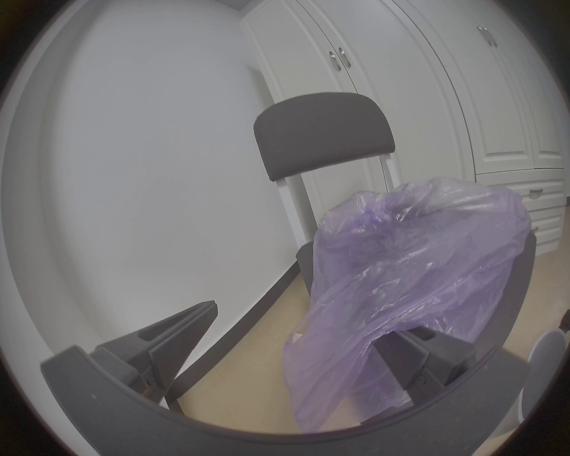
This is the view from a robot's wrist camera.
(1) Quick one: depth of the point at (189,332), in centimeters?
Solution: 6.1
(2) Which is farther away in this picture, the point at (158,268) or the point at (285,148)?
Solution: point at (158,268)
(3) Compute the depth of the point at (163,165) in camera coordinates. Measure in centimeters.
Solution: 47.3
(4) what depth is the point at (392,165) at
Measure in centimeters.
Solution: 38.5
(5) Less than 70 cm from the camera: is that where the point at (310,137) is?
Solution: Yes
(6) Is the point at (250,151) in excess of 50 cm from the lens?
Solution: Yes
